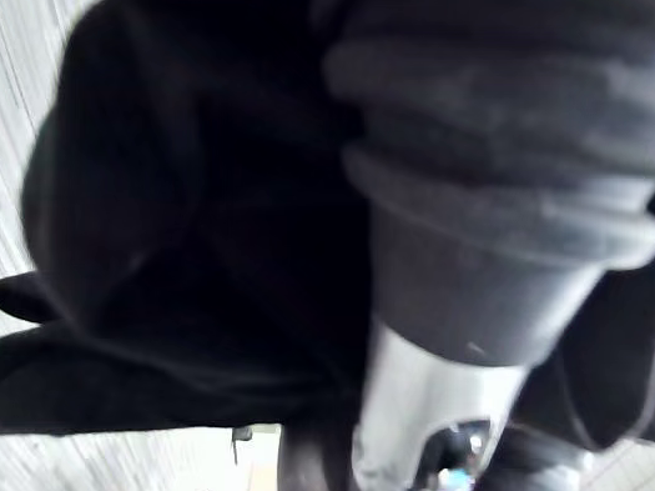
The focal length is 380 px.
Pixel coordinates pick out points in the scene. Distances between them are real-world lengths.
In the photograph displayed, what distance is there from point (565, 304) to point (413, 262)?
0.110ft

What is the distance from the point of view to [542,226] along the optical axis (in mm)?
64

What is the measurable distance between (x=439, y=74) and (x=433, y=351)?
0.059 m

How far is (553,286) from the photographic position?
2.89 inches

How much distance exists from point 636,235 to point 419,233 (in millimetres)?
46

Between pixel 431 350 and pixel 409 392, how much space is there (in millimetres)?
15

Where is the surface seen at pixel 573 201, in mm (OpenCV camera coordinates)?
(41, -7, 63)

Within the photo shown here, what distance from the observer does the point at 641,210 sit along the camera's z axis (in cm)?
7.9

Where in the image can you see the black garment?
(189, 214)

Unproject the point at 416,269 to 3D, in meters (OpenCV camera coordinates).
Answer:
(0.018, 0.005, 0.076)

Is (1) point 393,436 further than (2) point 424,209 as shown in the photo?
Yes

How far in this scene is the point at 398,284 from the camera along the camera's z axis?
0.267 ft

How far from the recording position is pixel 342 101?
0.256ft

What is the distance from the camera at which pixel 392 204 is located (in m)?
0.069

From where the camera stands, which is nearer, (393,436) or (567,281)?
(567,281)

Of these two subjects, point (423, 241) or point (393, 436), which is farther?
point (393, 436)

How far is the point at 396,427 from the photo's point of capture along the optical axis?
3.95 inches

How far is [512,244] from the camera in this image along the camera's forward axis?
6.5 centimetres
